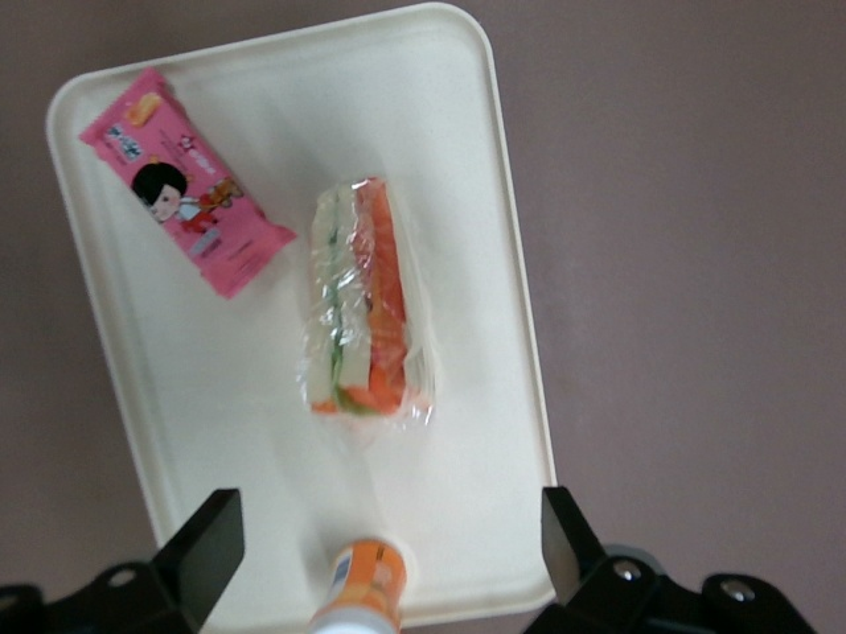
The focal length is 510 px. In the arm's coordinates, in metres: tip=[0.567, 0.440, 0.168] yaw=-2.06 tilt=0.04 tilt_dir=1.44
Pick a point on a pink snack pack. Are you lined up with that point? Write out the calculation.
Pink snack pack: at (146, 138)
Where the gripper would land: (424, 363)
Offset right in the picture ≈ -0.146 m
Offset up in the picture ≈ 0.136 m
Picture right, in the arm's axes = (cos(yaw), sin(yaw)) = (cos(-2.06), sin(-2.06)) = (-0.470, -0.883)
Picture up, in the arm's axes = (-sin(yaw), cos(yaw)) = (0.883, -0.470)
Move = offset right × picture right + offset up × picture up = -0.146 × (-0.470, -0.883) + 0.136 × (0.883, -0.470) = (0.189, 0.065) m
New position = tip + move = (0.567, 0.440) + (0.189, 0.065) = (0.756, 0.505) m
Distance to move = √(0.189² + 0.065²) = 0.200 m
Lined up (within 0.02 m)? 0.200 ≥ 0.02, so no
